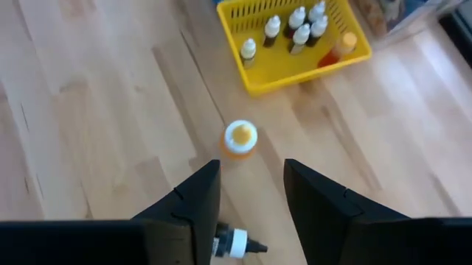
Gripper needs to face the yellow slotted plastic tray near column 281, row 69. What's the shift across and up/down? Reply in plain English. I'd say 0.051 metres to the right and 0.021 metres up.
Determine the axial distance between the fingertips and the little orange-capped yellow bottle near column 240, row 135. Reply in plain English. 0.083 metres ahead.
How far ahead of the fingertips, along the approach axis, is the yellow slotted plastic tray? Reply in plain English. 0.231 metres.
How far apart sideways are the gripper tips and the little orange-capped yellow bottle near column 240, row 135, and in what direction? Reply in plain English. Should be 0.007 metres to the left.
